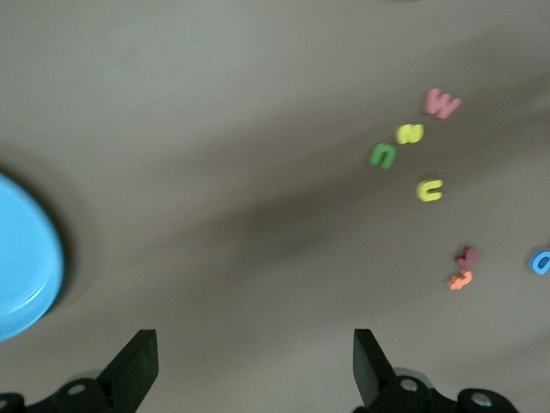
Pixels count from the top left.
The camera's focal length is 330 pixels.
Question: In the wrist cam, what up/down offset separates the end effector's pointing axis from the blue plate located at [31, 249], in metres?
Answer: 0.009 m up.

Question: Would a 0.1 m advance of the TCP along its approach vector fall short of the blue plate? Return a boolean.
Answer: True

Question: I'm aiming for the blue plate: left or right from here?
Answer: Left.

